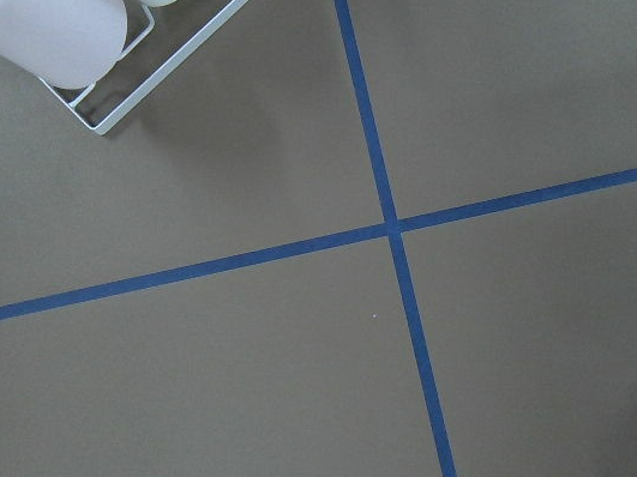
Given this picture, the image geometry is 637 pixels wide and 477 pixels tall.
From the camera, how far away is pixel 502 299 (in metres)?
0.409

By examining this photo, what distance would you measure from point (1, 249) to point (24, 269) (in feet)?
0.078

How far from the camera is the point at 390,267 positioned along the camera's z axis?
1.369 ft

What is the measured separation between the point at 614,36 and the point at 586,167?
0.106 metres

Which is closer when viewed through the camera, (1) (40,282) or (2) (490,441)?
(2) (490,441)

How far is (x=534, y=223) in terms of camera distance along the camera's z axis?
0.413 m

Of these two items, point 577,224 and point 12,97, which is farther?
point 12,97

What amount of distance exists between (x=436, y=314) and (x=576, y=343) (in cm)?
10.5

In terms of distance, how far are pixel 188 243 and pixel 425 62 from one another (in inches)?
9.03

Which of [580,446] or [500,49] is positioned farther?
[500,49]

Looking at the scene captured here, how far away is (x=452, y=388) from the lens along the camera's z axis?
0.405m

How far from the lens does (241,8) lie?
446mm

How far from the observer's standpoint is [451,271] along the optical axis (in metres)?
0.414

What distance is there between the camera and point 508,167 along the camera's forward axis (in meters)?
0.419

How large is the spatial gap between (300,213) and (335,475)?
0.195m

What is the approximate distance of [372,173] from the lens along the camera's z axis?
1.396ft

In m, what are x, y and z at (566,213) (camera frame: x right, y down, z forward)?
(0.186, -0.018, 0.412)

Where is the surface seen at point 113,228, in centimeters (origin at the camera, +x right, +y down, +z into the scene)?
(-15.7, -0.8, 43.5)

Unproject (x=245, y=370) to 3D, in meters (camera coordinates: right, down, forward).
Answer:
(-0.054, 0.099, 0.417)

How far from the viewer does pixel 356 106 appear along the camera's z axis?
1.417 feet

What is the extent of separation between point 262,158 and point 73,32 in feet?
0.506
